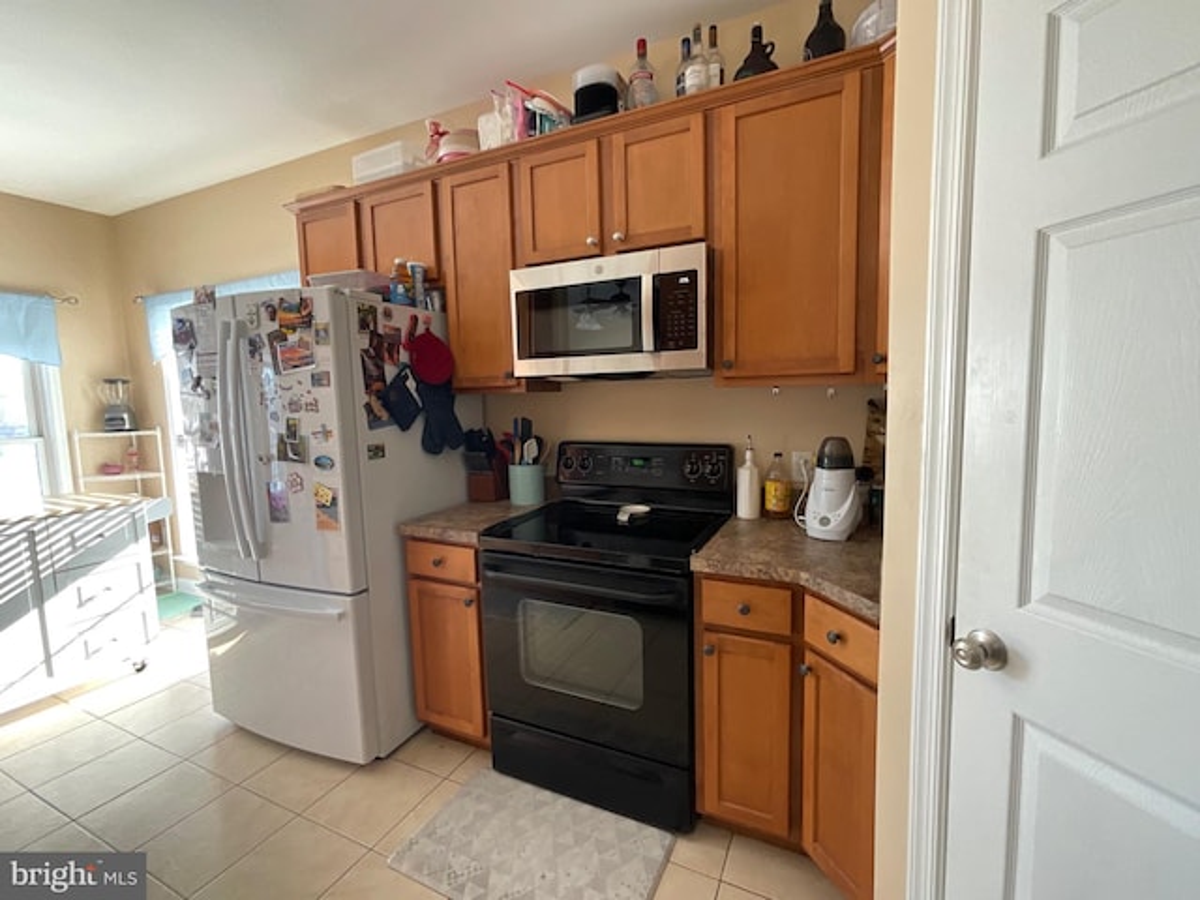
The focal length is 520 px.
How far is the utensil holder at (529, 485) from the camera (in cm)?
222.3
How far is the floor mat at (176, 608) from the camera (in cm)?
350.0
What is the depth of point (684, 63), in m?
1.704
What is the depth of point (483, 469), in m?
2.285
